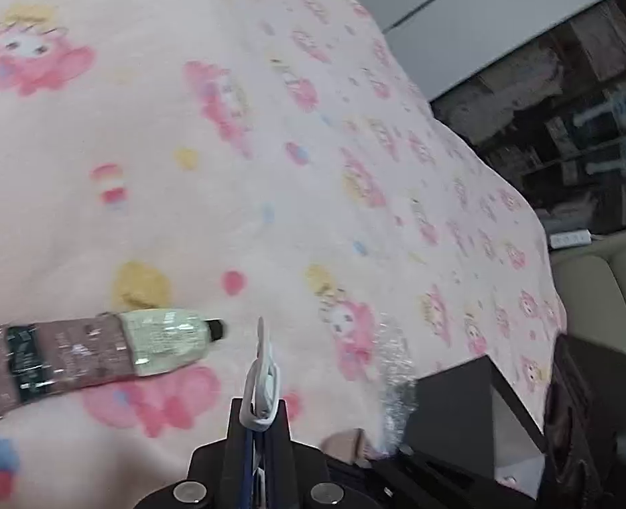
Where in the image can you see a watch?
(262, 379)

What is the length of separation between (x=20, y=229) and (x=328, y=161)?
1.133 ft

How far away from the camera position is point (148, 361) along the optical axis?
195 millimetres

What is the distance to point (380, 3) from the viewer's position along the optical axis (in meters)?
1.543

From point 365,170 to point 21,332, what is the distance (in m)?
0.456

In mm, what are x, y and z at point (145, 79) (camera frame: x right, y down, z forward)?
(-110, -124, 249)

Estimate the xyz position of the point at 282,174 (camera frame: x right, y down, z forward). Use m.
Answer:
(-0.026, -0.073, 0.370)

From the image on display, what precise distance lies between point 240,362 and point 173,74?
0.684 feet

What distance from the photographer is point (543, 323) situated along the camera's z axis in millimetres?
939

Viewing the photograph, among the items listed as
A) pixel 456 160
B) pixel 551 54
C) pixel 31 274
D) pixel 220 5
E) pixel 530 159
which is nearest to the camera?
pixel 31 274

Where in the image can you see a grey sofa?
(610, 298)

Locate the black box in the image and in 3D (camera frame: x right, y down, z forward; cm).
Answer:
(458, 404), at (13.7, 13.2, 34.4)

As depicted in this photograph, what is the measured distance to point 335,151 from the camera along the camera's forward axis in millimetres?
487

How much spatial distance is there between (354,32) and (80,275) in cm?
86.1

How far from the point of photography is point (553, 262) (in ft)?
4.675

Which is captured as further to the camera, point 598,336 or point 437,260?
point 598,336

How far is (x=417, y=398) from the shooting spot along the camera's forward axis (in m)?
0.381

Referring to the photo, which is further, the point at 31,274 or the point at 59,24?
the point at 59,24

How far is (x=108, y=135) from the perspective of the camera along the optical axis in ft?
0.724

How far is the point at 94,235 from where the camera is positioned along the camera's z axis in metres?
0.200
